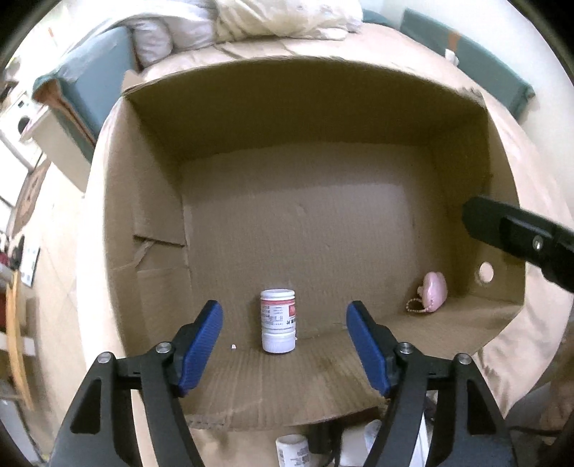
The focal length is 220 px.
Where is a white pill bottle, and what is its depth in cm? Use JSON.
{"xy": [278, 320], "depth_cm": 15.2}
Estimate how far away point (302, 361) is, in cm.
14.1
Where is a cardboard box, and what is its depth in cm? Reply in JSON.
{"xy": [305, 223], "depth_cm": 18.4}
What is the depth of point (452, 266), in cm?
19.0
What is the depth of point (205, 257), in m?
0.177
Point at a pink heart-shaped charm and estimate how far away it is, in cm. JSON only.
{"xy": [433, 292], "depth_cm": 16.3}
